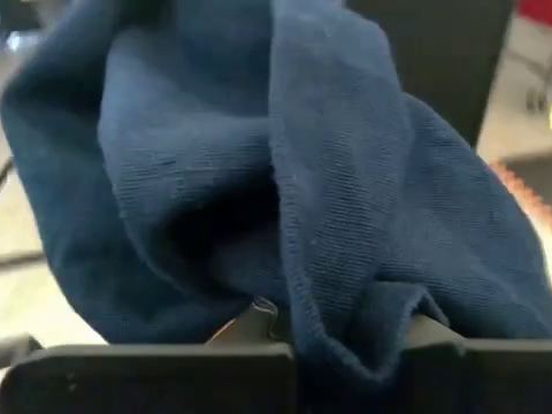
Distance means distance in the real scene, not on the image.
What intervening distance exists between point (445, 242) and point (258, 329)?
0.056 m

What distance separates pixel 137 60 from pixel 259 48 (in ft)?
0.128

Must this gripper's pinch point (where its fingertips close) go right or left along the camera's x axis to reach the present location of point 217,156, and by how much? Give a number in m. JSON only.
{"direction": "left", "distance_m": 0.027}

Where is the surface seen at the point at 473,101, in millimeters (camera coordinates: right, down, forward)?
(749, -399, 1392)

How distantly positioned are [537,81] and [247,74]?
3.077 m

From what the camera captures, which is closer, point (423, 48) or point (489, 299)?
point (489, 299)

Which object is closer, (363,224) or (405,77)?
(363,224)

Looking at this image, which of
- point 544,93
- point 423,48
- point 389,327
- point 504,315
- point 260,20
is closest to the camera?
point 389,327

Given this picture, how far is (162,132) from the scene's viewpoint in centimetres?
10.0

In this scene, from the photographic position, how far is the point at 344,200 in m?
0.080

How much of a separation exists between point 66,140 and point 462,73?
148.6cm

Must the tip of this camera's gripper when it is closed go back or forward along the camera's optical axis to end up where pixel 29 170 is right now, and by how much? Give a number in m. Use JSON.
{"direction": "forward", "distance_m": 0.022}

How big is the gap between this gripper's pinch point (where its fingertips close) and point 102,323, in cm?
7.5

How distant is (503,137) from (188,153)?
2409 millimetres

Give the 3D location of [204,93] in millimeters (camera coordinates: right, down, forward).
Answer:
(-23, -36, 120)

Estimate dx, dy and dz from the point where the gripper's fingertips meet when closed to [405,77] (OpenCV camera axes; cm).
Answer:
(46.4, -49.4, 125.1)

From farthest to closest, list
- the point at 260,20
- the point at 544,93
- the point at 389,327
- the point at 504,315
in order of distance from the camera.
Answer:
the point at 544,93
the point at 260,20
the point at 504,315
the point at 389,327

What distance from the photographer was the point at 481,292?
3.32 inches

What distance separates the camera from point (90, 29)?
129 mm

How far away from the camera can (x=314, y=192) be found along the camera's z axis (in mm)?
78

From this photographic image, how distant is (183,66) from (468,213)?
0.099 meters

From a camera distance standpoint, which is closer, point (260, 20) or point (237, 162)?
point (237, 162)

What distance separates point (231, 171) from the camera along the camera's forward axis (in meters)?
0.091

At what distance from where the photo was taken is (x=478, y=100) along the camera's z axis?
4.567 feet

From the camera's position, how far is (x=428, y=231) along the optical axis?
0.093 m

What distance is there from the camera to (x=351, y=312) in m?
0.070

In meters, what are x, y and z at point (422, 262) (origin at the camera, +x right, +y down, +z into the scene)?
(0.033, 0.013, 0.084)
